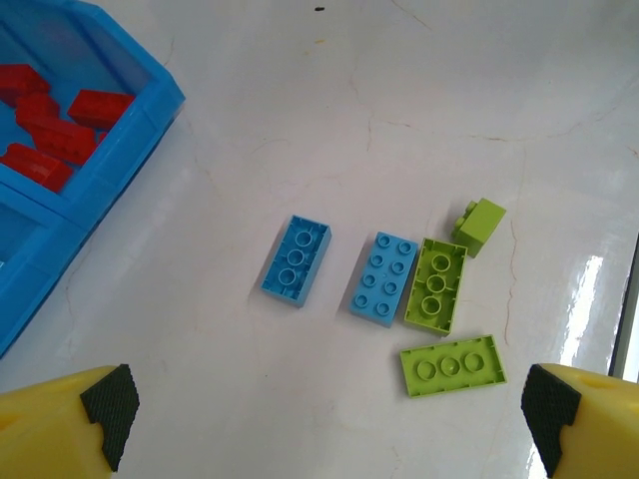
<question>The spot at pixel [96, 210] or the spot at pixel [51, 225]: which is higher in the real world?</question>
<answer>the spot at pixel [51, 225]</answer>
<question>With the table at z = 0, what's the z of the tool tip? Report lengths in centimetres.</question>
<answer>approximately 19.5 centimetres</answer>
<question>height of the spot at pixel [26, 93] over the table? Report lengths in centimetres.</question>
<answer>approximately 2.6 centimetres</answer>
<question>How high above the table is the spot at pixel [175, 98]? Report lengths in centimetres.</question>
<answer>approximately 3.2 centimetres</answer>
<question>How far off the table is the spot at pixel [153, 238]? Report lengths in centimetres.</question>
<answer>approximately 0.0 centimetres</answer>
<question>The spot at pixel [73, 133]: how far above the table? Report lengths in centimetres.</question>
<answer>approximately 3.3 centimetres</answer>
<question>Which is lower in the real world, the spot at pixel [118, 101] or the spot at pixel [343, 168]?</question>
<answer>the spot at pixel [343, 168]</answer>
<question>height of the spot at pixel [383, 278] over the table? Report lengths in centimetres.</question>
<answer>approximately 1.9 centimetres</answer>
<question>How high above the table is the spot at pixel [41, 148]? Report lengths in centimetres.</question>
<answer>approximately 1.9 centimetres</answer>
